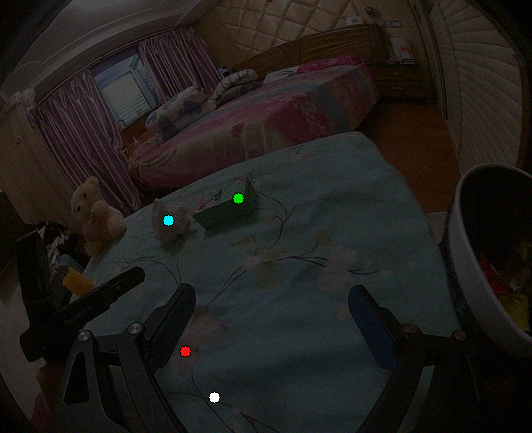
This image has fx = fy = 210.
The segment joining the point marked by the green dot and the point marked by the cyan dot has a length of one hundred twenty-one millimetres.
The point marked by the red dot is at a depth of one hundred fifty-six millimetres.
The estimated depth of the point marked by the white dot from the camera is one hundred seventeen millimetres.
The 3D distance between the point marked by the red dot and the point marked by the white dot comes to fifty-five millimetres.
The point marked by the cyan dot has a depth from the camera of two hundred eighty-five millimetres.
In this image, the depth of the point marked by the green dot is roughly two hundred fifty millimetres.
